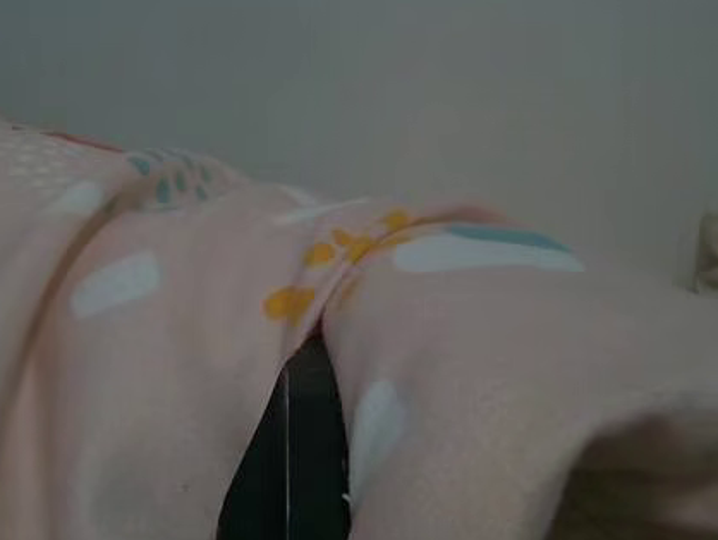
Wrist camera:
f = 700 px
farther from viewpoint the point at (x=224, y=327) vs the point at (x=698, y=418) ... The point at (x=224, y=327)
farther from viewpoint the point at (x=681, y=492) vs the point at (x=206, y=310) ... The point at (x=206, y=310)
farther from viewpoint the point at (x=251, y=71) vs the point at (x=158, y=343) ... The point at (x=251, y=71)
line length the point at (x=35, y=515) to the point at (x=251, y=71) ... 87.1 cm
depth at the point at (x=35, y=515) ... 8.3 cm
